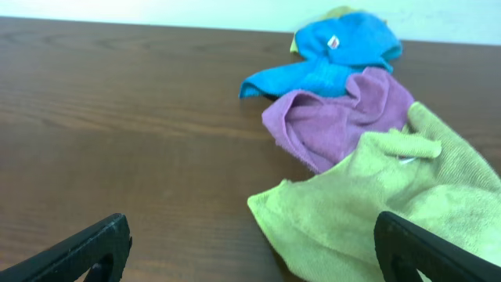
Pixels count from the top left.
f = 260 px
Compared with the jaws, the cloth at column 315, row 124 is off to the right.
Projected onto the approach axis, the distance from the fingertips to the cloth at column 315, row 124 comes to 20 centimeters.
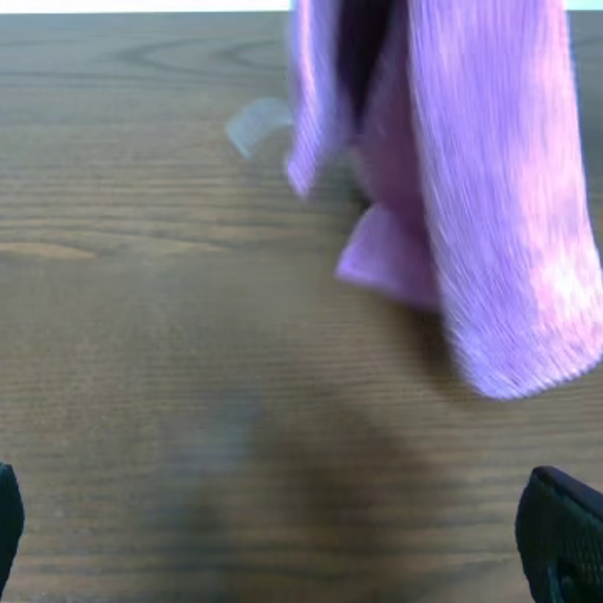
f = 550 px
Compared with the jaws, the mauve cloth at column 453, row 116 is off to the right.
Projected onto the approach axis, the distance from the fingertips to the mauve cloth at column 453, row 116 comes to 11 centimeters.
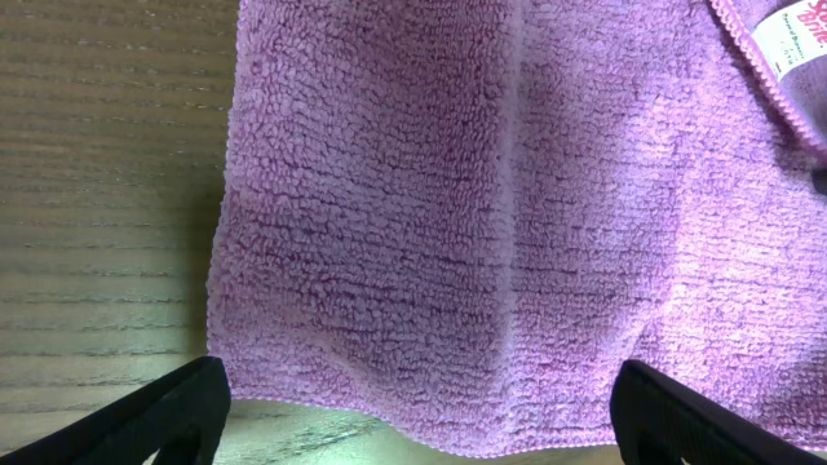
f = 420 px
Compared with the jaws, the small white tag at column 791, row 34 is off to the right.
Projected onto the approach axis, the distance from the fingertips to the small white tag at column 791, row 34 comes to 10 centimeters.
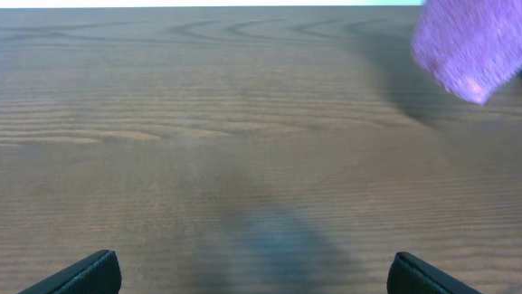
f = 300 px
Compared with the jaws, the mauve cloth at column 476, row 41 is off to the right.
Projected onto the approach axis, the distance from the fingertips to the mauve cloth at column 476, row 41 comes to 20 centimeters.
